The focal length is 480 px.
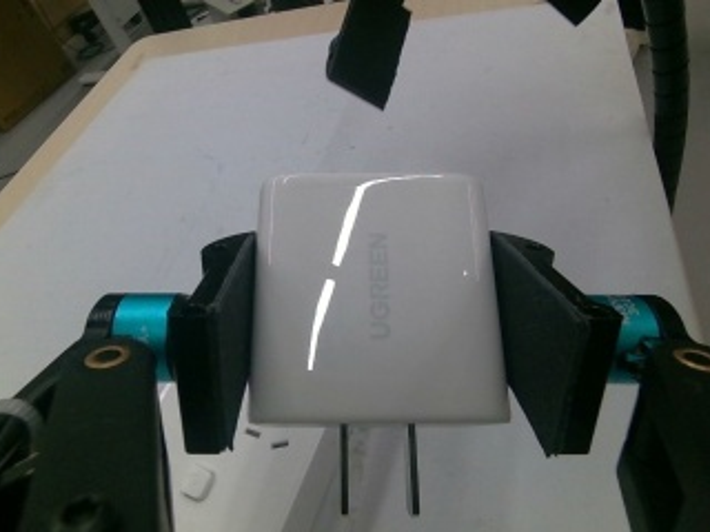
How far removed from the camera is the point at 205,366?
0.077 metres

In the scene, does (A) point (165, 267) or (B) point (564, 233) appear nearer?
(B) point (564, 233)

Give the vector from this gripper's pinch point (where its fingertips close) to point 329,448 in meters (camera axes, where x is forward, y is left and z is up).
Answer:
(0.087, 0.015, -0.070)

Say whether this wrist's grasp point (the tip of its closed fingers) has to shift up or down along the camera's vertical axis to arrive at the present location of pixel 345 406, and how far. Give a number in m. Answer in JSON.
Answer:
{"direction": "down", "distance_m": 0.021}

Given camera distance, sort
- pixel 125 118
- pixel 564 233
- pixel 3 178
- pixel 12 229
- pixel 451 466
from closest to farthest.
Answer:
pixel 451 466, pixel 564 233, pixel 12 229, pixel 125 118, pixel 3 178

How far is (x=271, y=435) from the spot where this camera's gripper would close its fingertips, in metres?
0.120

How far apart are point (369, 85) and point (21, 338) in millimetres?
306

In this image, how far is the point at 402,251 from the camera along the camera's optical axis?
0.106 m

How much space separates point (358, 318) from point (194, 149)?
38.2 centimetres

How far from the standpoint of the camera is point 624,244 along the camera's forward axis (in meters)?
0.267

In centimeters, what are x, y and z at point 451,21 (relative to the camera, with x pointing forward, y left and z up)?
(48.8, -9.7, 24.7)

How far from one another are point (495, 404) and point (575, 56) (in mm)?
391

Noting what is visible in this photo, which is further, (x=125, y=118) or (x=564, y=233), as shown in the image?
(x=125, y=118)

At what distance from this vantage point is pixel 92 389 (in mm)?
63

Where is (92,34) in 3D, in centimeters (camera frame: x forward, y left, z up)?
(330.7, 188.7, 166.4)

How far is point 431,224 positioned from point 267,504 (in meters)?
0.138

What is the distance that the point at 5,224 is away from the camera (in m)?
0.418

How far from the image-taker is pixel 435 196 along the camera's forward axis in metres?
0.114

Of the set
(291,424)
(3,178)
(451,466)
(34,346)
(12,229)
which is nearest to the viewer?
(291,424)

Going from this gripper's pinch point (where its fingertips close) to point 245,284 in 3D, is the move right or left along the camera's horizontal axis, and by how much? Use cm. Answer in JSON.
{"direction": "left", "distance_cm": 2.6}

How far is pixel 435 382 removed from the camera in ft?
0.313

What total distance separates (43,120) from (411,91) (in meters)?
2.774

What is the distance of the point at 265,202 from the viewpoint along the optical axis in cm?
11.6

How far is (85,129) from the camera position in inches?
20.17

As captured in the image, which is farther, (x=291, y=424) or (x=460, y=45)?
(x=460, y=45)

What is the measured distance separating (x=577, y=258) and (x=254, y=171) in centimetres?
24.8

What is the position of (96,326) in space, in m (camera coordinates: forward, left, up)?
(0.080, 0.045, -0.011)
